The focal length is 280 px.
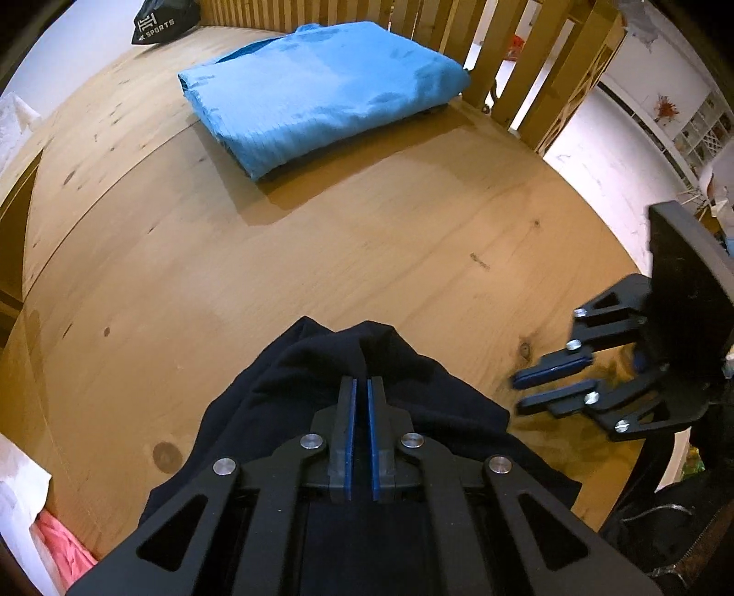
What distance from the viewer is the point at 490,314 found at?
232mm

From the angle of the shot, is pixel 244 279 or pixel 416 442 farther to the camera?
pixel 244 279

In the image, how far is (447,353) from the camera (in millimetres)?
218

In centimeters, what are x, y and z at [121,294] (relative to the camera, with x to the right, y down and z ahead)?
(-24.7, -1.5, 20.8)

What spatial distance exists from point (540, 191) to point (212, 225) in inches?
15.03

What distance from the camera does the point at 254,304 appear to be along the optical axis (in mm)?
218

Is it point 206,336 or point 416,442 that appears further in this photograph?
point 206,336

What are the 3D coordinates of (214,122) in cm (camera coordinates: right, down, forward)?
(-14.7, -18.4, 20.3)

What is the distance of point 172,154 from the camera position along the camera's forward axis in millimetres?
265

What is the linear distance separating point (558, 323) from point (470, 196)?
16.1 centimetres

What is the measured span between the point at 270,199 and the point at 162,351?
0.17m

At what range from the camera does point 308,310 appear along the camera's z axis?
220 millimetres

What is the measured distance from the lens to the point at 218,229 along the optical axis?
0.24m

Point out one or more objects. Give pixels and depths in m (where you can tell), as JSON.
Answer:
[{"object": "wooden table", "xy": [320, 256], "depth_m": 0.235}, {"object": "wooden slat railing", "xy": [500, 52]}, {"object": "folded light-blue garment", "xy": [320, 96], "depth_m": 0.235}]

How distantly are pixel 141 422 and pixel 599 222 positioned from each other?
597 millimetres

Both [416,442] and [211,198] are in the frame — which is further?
[211,198]

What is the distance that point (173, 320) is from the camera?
0.679 feet

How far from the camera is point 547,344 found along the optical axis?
22.8cm
